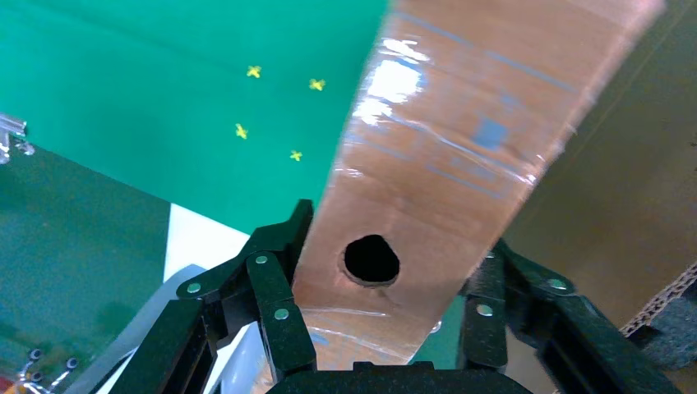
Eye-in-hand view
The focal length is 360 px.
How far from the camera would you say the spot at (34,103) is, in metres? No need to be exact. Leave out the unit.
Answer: 0.41
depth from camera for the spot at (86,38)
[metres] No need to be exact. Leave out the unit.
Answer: 0.36
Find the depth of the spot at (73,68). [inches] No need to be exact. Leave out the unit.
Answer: 15
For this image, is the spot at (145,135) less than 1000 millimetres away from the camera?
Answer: Yep.
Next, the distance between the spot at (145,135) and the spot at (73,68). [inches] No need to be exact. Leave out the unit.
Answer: 4
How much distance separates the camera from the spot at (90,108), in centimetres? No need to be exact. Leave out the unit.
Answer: 40
